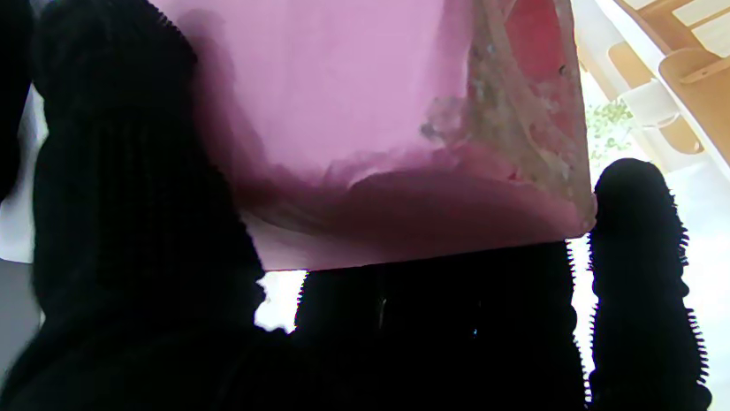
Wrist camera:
1. Please verify whether the lens is less than 200 mm from the spot at column 617, row 218. Return a boolean.
true
2. Please compare the spot at column 77, row 114 and the spot at column 689, row 53 and say which is nearer to the camera.
the spot at column 77, row 114
3. What is the distance between the camera and the spot at column 618, row 2 in millimeters?
about 470 mm
4. what is distance between the spot at column 617, row 218 and the spot at column 306, row 26
In millimeters, please.
about 77 mm
5. From this vantage point, how far off is the spot at column 353, row 19 in millimeters?
about 78 mm
